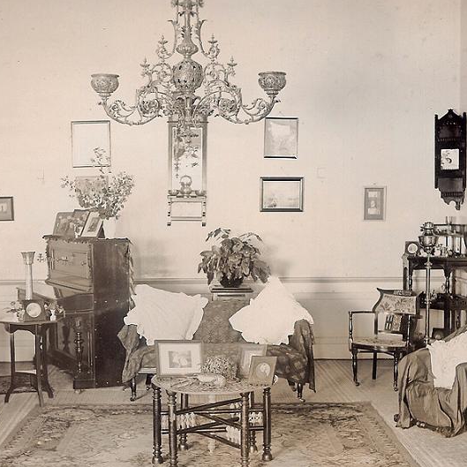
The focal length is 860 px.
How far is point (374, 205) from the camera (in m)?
9.320
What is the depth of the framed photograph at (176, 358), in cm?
592.2
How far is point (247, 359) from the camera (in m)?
6.074
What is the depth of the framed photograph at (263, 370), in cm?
582.4
